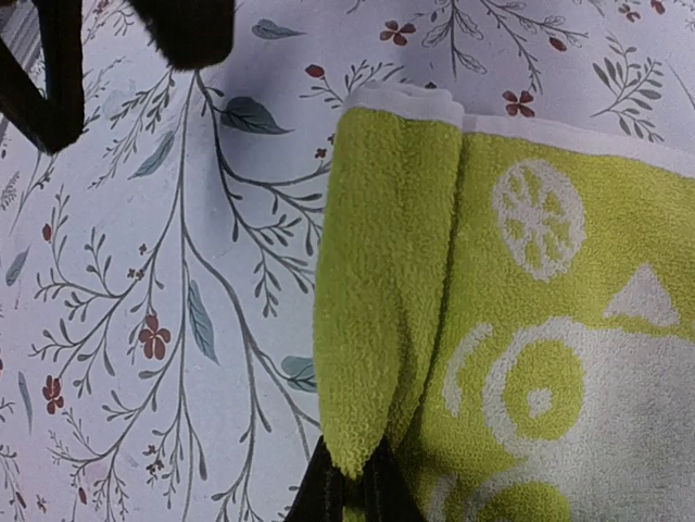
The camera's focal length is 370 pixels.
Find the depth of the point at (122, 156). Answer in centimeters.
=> 13.8 cm
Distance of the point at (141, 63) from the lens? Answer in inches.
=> 5.9 in
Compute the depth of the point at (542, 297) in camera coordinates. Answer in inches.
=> 3.5 in
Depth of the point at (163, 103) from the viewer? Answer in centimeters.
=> 13.9 cm
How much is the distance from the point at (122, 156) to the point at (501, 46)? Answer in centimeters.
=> 16.3 cm
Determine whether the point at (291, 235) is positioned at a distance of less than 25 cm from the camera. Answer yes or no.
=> yes
